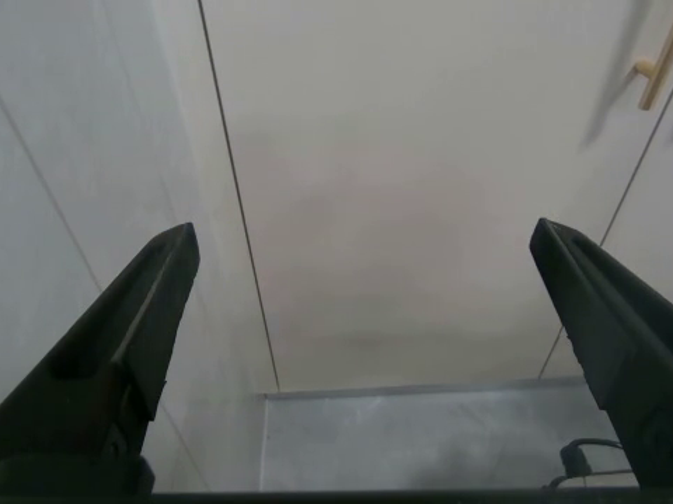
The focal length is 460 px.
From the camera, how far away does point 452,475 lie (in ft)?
2.192

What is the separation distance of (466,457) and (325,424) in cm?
21.8

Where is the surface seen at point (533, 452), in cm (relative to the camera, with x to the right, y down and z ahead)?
(30.2, 30.9, 69.7)

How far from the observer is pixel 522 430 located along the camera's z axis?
71.9cm

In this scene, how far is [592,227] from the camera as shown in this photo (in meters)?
0.507

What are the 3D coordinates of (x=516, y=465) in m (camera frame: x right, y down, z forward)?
(0.271, 0.322, 0.683)

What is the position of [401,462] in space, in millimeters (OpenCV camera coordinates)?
(97, 314, 676)

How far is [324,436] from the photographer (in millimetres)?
697

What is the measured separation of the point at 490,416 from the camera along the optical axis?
2.403ft

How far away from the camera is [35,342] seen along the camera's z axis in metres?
0.224

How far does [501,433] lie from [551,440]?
0.079m

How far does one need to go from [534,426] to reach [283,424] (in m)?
0.399

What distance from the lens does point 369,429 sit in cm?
70.7

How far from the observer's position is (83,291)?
264mm

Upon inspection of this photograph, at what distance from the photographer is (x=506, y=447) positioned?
27.60 inches
